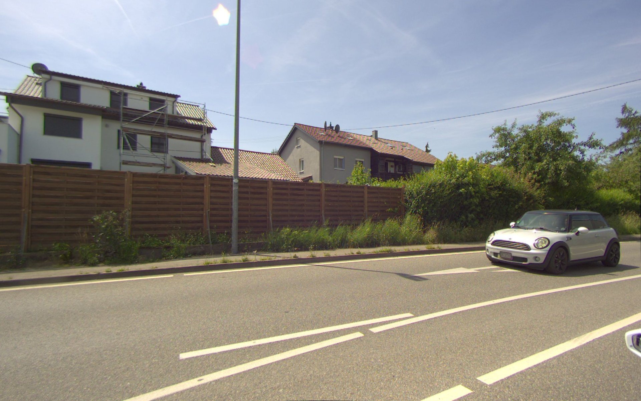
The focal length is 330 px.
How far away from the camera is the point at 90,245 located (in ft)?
24.9

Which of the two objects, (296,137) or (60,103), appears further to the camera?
(296,137)

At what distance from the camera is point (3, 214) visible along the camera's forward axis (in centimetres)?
692

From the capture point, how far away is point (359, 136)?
38.7 meters

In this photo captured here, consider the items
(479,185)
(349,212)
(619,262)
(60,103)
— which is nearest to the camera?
(619,262)

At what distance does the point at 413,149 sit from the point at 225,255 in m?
36.7

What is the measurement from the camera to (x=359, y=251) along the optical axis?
904 cm

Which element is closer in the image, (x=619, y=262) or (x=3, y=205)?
(x=3, y=205)

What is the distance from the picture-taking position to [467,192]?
13307mm

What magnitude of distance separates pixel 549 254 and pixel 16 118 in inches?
962

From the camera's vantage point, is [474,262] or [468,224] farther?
[468,224]

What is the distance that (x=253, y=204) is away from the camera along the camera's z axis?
9.81 m

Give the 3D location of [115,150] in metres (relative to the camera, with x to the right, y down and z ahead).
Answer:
(-13.75, -3.29, 21.74)

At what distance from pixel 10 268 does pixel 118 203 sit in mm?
2289

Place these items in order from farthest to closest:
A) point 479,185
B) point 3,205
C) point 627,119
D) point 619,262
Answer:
point 627,119
point 479,185
point 619,262
point 3,205

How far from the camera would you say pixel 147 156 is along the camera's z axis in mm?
22806

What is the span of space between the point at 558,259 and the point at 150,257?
9.71 m

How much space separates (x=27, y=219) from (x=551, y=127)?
20614 mm

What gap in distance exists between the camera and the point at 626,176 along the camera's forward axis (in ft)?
70.7

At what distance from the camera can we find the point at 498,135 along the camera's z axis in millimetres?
19204

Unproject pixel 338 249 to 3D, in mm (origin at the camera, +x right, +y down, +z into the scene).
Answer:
(449, 1307, 9689)

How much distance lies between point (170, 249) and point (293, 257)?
124 inches

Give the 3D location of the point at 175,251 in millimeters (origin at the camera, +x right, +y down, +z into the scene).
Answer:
(-3731, 1184, 8333)
